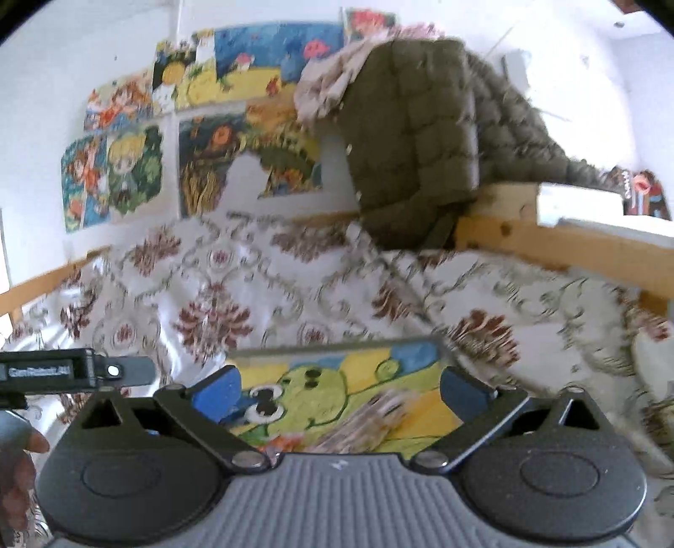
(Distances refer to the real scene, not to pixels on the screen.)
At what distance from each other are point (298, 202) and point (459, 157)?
2.117 ft

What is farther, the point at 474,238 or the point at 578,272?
the point at 474,238

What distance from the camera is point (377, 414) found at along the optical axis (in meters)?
0.285

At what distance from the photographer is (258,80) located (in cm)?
90.6

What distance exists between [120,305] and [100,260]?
317 mm

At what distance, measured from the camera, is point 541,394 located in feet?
0.837

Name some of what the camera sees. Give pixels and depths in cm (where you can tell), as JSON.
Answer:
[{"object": "orange packet", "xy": [287, 443]}, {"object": "tray", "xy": [337, 349], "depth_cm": 45.4}, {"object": "pale striped snack packet", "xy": [371, 422], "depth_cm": 27.7}]

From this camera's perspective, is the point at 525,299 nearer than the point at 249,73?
Yes

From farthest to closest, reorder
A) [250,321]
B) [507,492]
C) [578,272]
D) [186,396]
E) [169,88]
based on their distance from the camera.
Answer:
[169,88] → [250,321] → [578,272] → [186,396] → [507,492]

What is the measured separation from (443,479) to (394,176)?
76.0 cm

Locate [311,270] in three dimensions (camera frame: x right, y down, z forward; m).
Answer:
(-0.059, -0.046, 0.642)

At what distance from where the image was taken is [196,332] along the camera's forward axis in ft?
1.715

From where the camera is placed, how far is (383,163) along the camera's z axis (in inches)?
28.83

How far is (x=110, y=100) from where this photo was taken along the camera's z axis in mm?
775

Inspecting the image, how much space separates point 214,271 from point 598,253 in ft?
2.259

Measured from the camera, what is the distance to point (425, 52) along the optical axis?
593mm

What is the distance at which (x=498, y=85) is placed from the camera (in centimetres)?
63.4

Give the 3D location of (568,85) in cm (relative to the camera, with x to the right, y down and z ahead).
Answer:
(126.2, -115.0, 108.6)
